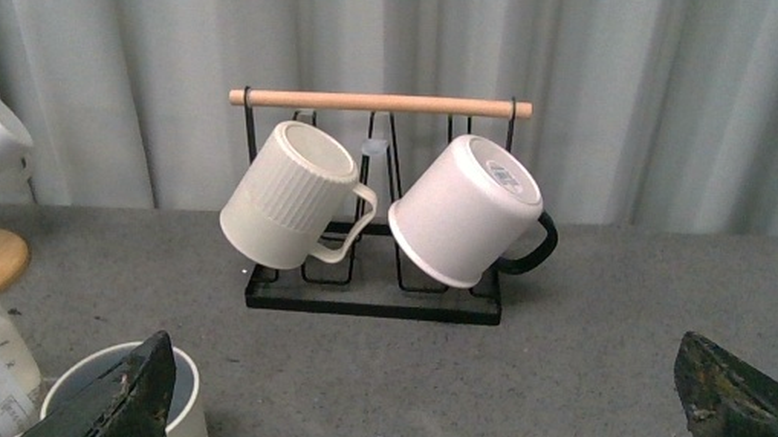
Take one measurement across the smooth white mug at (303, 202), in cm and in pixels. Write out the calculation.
True size ~ 11.4 cm
Opposite edges: (263, 263), (342, 145)
Apparent size = sqrt((342 - 263)**2 + (263 - 145)**2) = 142 px
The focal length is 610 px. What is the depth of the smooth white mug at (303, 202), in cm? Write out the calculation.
Distance from the camera = focal length * true size / apparent size = 610 * 11.4 / 142 = 49.0 cm
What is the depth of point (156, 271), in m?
0.591
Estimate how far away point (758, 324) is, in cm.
52.8
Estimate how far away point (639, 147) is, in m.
0.646
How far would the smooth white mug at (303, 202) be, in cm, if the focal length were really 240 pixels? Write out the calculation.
Distance from the camera = focal length * true size / apparent size = 240 * 11.4 / 142 = 19.3 cm
